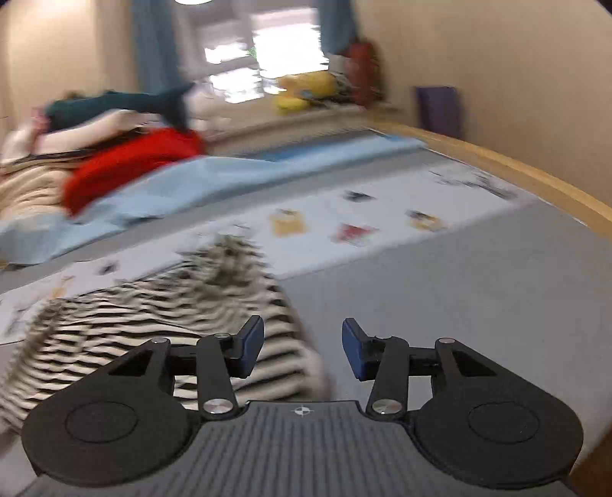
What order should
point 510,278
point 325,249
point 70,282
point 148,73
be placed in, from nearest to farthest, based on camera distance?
point 510,278 → point 325,249 → point 70,282 → point 148,73

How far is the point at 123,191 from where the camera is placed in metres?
0.854

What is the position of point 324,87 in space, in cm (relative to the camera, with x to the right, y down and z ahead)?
(15.5, -96.4, 143.0)

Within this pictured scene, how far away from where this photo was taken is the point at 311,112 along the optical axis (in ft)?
4.618

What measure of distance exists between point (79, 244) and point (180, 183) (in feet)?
1.516

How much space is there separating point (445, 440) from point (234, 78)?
2.552 metres

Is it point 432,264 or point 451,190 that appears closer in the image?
point 432,264

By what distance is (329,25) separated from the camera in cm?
162.4

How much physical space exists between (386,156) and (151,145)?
0.815m

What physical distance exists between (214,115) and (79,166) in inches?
31.01

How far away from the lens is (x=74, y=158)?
886 millimetres

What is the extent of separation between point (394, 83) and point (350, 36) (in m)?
0.663

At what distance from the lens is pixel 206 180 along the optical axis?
33.25 inches

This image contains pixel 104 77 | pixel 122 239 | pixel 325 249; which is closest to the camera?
pixel 325 249

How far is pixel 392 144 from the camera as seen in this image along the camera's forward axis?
35.81 inches

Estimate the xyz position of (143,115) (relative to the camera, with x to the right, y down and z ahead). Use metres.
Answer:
(-0.652, -0.598, 0.977)

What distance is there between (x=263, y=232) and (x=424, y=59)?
4.456ft

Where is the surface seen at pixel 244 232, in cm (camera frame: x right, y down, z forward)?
(-10.5, -4.8, 56.9)

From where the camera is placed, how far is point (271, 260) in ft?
1.488

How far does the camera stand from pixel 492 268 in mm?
313

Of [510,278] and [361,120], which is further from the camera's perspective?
[361,120]

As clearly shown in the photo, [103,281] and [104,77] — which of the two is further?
[104,77]

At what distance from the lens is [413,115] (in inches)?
53.30
